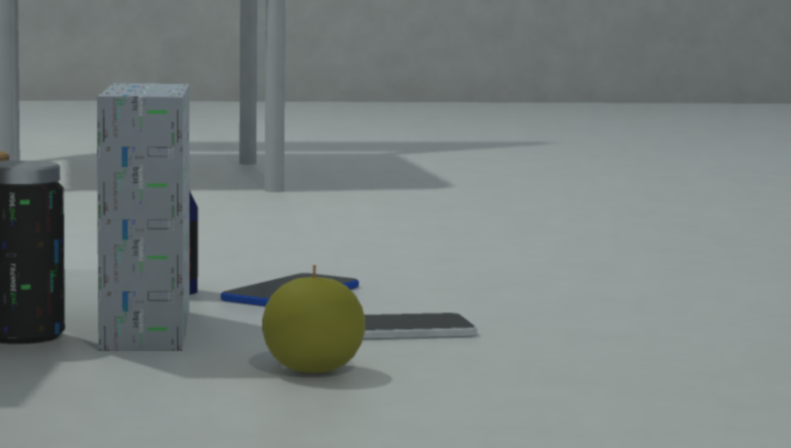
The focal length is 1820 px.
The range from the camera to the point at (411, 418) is 1.28 m.
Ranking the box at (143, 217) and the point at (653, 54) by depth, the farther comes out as the point at (653, 54).
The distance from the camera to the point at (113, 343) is 1.49 m.
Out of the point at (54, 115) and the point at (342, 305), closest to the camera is the point at (342, 305).
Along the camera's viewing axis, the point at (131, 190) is 1.47 m out.
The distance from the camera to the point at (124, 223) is 1.48 m.
